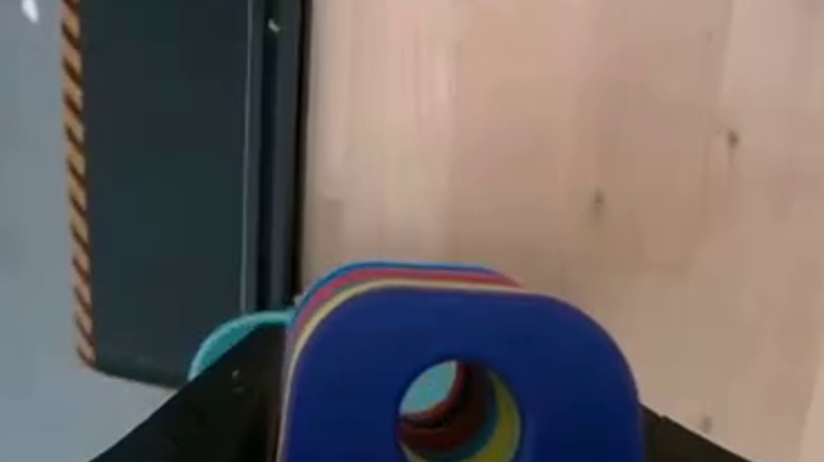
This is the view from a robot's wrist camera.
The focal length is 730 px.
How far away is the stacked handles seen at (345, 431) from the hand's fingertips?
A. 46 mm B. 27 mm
A.
